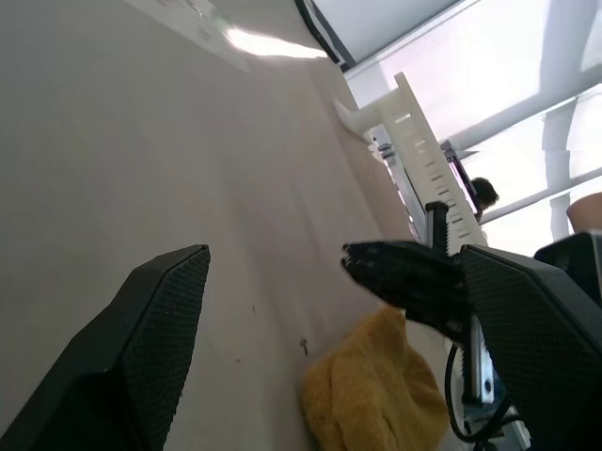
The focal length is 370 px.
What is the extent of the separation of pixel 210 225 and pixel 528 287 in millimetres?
127

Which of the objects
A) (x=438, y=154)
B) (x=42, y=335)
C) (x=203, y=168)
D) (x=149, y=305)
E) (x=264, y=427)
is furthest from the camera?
(x=438, y=154)

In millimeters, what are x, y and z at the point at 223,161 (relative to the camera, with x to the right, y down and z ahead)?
(-41, -35, 199)

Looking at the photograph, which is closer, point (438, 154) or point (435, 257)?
point (435, 257)

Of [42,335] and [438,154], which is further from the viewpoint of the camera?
[438,154]

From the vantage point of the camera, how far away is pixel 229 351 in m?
0.142

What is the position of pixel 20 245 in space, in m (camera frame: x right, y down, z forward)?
(-0.072, 0.005, 0.094)

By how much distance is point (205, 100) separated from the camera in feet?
0.693

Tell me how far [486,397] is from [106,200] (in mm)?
185

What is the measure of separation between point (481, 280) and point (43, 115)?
137 millimetres

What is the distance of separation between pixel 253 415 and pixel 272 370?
0.077ft

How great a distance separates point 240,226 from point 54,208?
0.293 feet

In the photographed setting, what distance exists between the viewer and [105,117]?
0.138 m

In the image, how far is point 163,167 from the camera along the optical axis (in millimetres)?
154

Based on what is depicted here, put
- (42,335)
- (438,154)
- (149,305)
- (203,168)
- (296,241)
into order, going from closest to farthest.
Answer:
(149,305) < (42,335) < (203,168) < (296,241) < (438,154)

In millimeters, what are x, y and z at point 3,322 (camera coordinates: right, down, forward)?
(-68, 22, 83)

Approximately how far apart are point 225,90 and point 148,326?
20.4 cm

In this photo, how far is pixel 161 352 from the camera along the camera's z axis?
70 mm

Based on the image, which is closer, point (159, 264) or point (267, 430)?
point (159, 264)

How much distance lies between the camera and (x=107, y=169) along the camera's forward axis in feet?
0.422

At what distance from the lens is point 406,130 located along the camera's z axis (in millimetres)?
460

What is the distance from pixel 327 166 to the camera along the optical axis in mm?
371

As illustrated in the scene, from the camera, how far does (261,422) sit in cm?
14.0
